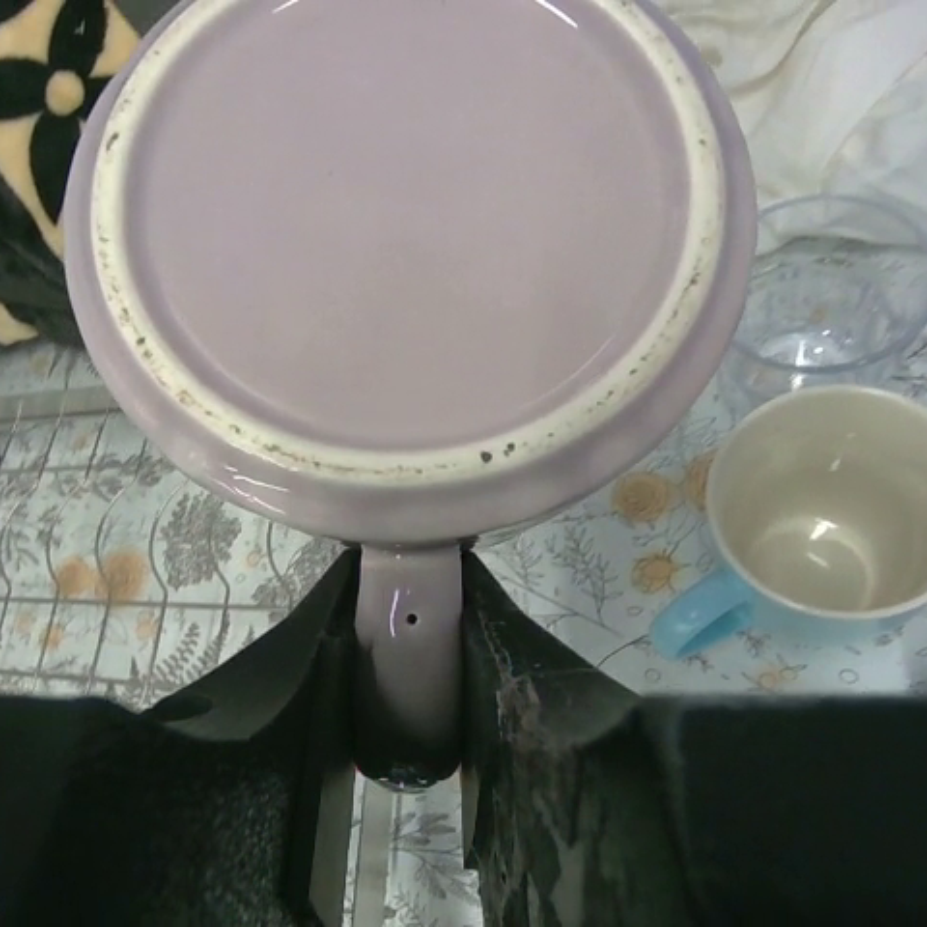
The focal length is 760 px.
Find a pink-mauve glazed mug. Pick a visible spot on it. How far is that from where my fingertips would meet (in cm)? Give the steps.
Where the fingertips would meet: pixel (410, 567), depth ≈ 14.9 cm
Pink-mauve glazed mug: pixel (410, 255), depth ≈ 10.8 cm
Forward = object depth - fingertip depth = 10.8 - 14.9 = -4.1 cm
Right of the fingertips ≈ 0.0 cm
Down from the fingertips ≈ -4.9 cm
Straight-line distance = √(forward² + right² + down²) = √((-4.1)² + 0.0² + (-4.9)²) = 6.4 cm
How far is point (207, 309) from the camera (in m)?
0.106
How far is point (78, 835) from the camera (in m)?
0.035
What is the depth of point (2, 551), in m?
0.520
